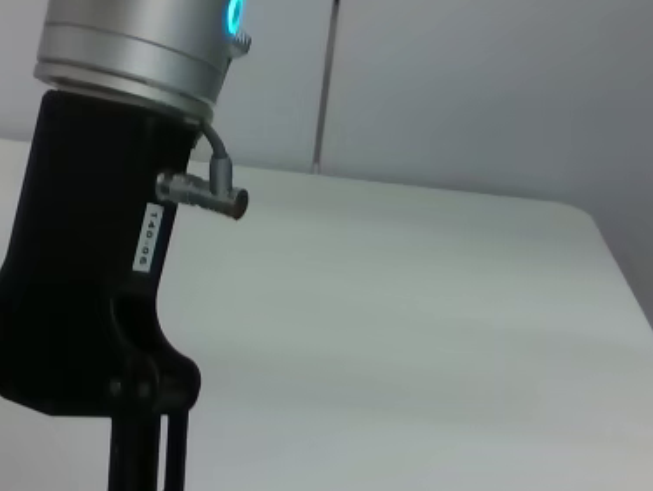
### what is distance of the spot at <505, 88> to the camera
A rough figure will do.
about 33 inches

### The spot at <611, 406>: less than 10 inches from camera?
no

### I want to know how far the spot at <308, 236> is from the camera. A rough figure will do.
about 28 inches

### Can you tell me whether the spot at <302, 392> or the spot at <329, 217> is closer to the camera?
the spot at <302, 392>

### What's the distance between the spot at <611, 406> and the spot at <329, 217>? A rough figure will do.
about 10 inches

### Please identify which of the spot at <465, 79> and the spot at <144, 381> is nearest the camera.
the spot at <144, 381>

